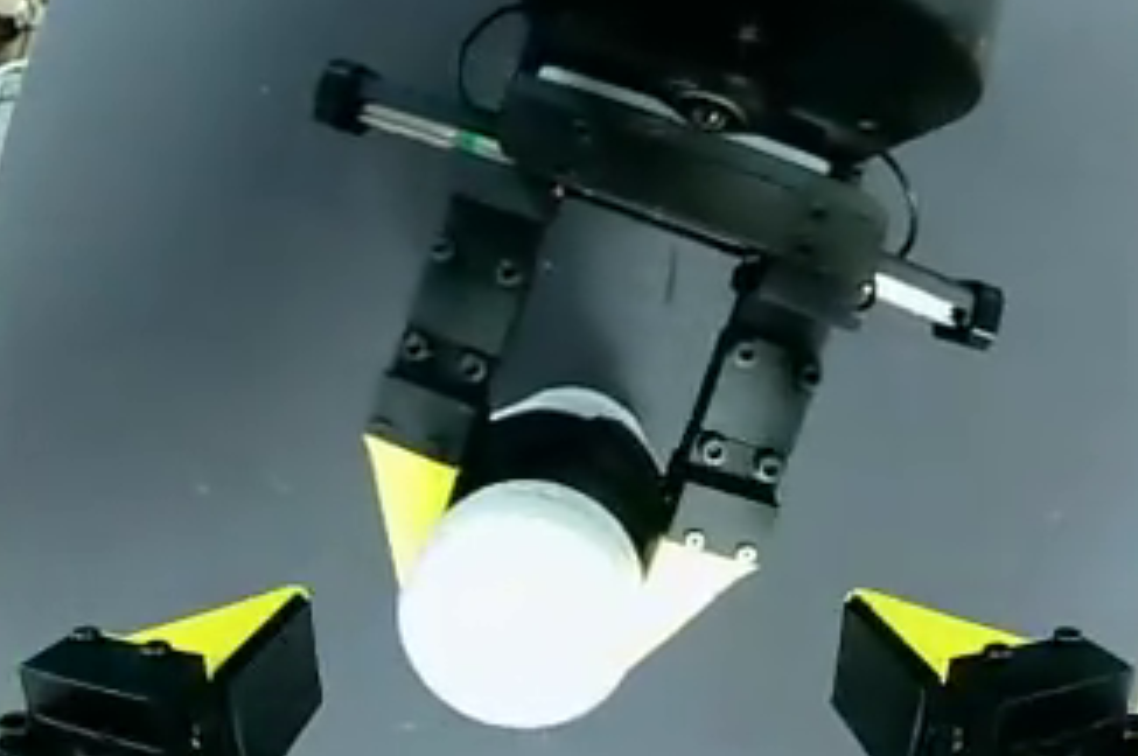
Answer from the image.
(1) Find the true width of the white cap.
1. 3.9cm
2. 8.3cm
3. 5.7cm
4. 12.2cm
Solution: 1
